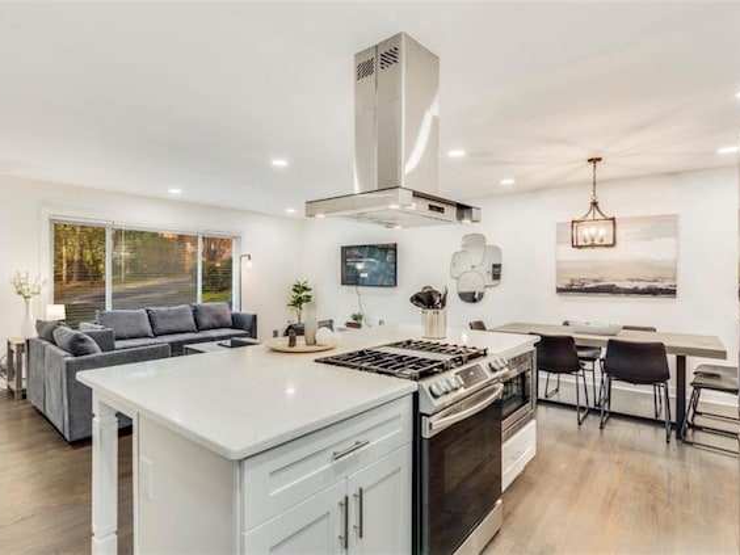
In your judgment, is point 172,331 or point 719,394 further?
point 172,331

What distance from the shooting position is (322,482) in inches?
51.3

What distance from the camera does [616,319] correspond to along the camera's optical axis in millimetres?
4916

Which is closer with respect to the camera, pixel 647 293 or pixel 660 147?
pixel 660 147

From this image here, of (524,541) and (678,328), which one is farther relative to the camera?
(678,328)

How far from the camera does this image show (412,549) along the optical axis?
1.71 meters

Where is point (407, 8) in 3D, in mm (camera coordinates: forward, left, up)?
(1787, -158, 1152)

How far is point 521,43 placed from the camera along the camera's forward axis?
2058 millimetres

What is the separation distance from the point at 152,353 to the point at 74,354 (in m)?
0.58

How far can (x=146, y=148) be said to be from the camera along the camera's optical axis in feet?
12.0

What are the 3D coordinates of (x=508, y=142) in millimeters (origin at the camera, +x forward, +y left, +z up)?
(3536, -1158, 1136)

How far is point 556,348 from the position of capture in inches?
150

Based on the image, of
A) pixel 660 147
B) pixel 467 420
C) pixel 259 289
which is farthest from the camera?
pixel 259 289

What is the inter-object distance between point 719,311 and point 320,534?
15.9ft

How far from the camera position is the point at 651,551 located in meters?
2.14

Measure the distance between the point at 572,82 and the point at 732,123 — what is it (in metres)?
1.58

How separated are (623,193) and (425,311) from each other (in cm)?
339

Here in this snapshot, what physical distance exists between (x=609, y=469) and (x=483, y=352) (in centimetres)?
156

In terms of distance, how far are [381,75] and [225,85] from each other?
1.01 meters

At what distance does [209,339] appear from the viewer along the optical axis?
5.60 meters

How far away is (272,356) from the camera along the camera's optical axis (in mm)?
2304

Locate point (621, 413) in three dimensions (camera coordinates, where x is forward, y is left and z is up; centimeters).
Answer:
(417, -246, -134)

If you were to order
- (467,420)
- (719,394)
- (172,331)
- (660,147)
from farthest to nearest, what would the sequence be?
(172,331)
(719,394)
(660,147)
(467,420)
